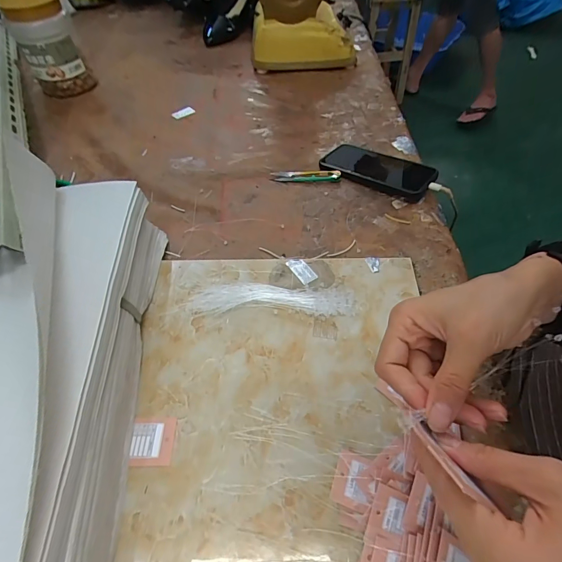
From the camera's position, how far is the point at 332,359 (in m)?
0.361

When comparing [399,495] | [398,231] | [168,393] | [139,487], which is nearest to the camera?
[399,495]

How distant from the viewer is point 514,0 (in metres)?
1.987

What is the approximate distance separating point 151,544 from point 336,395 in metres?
0.187

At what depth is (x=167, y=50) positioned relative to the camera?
82.0 centimetres

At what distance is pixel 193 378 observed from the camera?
36.0 centimetres

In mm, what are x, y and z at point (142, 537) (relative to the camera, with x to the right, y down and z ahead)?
(-107, 198, 290)

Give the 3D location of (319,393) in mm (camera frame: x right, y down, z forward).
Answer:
(37, 107, 346)

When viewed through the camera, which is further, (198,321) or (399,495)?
(198,321)

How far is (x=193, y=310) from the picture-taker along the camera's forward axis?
0.402m

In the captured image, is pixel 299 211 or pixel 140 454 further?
pixel 299 211

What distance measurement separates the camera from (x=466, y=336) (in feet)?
0.703

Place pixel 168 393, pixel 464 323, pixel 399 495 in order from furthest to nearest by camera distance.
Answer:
pixel 168 393
pixel 399 495
pixel 464 323

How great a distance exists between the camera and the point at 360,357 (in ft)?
1.185

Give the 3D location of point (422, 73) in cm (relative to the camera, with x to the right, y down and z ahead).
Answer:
(71.3, -103.9, 177.2)

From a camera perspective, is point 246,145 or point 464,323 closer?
point 464,323

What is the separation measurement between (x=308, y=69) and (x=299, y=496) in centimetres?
74.7

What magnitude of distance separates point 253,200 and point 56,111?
1.532 feet

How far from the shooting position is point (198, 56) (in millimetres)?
829

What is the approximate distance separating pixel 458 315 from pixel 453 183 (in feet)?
4.968

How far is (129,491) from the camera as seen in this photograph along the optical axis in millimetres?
308

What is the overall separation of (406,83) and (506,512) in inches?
77.49

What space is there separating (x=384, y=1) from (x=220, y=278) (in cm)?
166.2
